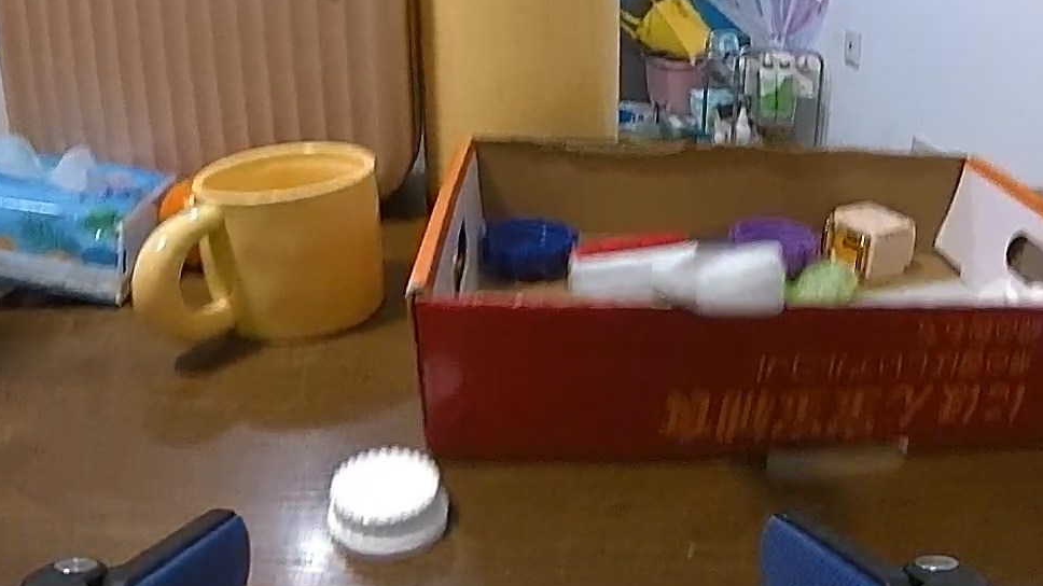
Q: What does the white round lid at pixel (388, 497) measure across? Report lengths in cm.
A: About 3.9 cm
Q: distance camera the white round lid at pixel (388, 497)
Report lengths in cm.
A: About 25.9 cm
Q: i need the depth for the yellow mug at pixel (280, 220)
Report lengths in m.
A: About 0.364 m
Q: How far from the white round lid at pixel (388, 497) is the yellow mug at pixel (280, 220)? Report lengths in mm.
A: About 162 mm
